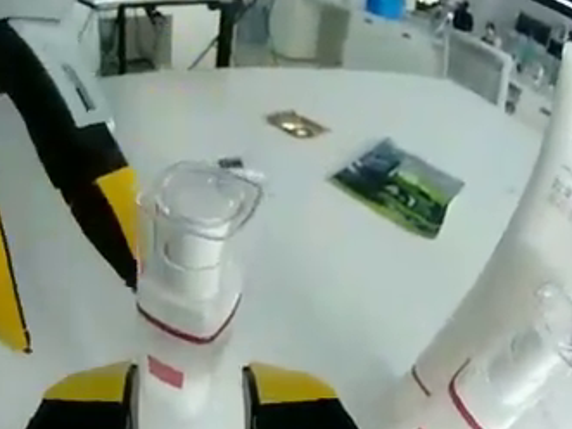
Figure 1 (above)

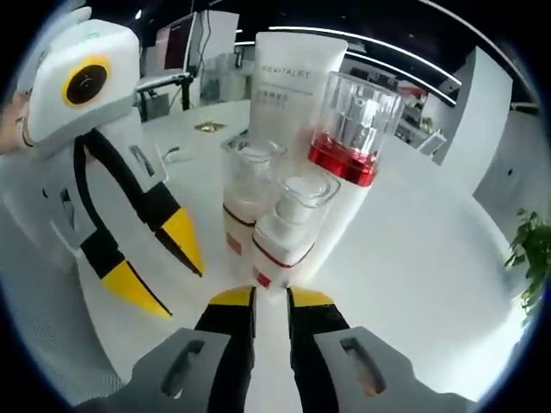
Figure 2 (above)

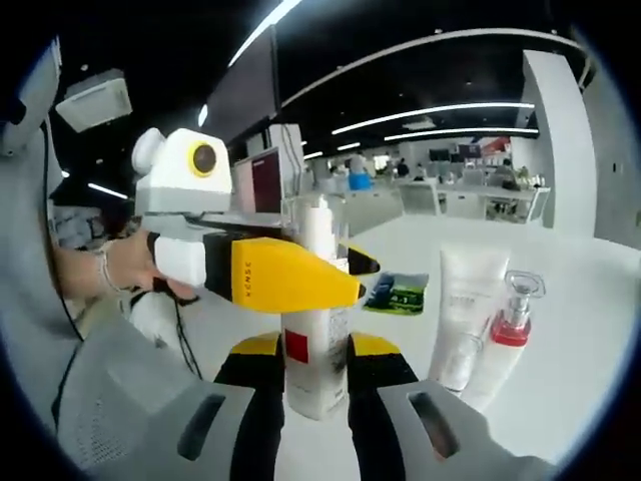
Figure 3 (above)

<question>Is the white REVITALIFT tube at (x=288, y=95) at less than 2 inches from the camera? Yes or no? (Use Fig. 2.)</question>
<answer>no</answer>
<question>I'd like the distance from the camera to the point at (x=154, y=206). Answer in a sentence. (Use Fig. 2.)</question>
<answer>The camera is 3.9 inches from the point at (x=154, y=206).</answer>
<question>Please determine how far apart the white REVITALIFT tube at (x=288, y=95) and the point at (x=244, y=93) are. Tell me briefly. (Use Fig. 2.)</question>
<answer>Close to 148.1 inches.</answer>
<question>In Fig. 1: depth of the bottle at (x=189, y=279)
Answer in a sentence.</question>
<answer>I'd estimate 3.5 inches.</answer>
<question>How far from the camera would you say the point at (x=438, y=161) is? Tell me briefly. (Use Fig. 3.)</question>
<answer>Roughly 170.3 inches from the viewpoint.</answer>
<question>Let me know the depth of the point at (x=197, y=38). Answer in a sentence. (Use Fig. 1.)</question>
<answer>The point at (x=197, y=38) sits about 73.7 inches away.</answer>
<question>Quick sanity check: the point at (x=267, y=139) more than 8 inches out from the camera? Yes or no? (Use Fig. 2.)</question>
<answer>no</answer>
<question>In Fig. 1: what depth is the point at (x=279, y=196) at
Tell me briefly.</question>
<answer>Maybe 12.5 inches.</answer>
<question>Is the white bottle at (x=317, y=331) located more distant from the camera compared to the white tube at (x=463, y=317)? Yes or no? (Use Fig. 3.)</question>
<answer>no</answer>
